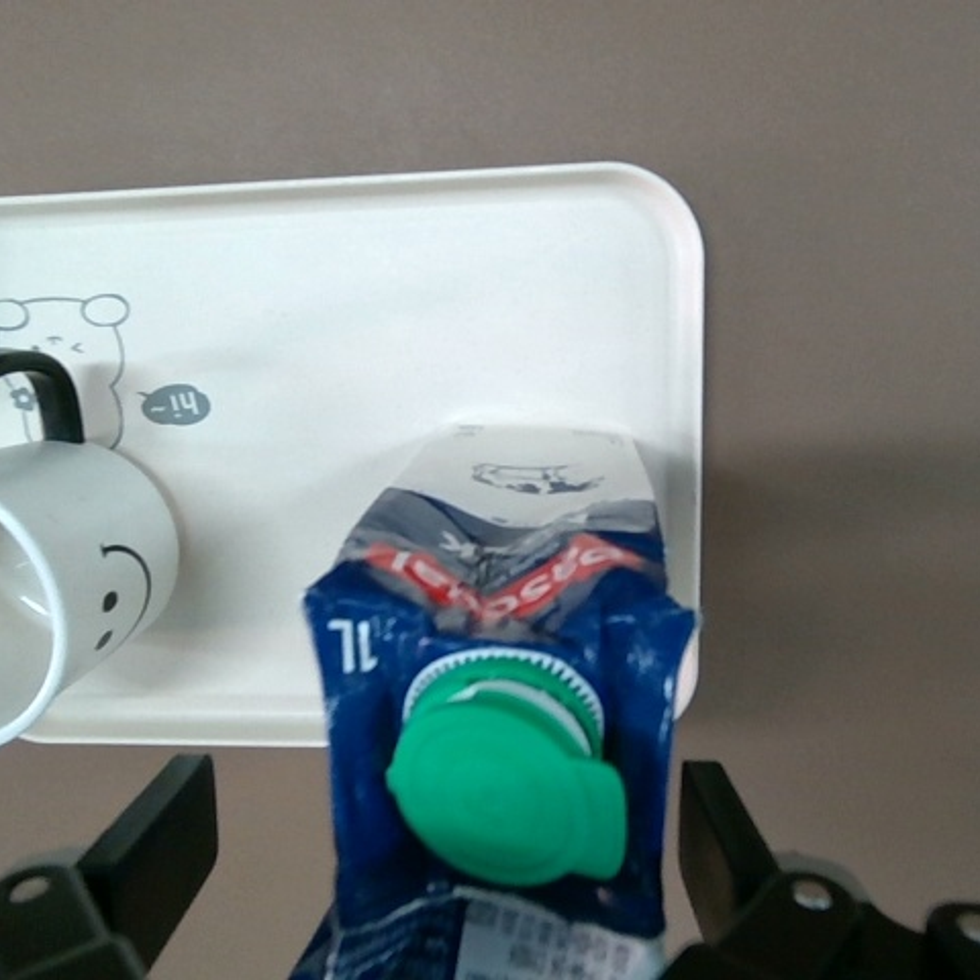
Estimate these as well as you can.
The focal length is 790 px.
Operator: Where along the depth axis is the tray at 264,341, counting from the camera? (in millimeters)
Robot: 305
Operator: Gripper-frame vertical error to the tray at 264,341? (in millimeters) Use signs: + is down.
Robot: -101
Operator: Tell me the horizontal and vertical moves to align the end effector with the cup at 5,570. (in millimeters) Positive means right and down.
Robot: -191, -10
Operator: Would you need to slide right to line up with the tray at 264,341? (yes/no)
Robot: no
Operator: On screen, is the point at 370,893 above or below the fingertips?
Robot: below
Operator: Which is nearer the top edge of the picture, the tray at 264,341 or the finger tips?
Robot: the tray at 264,341
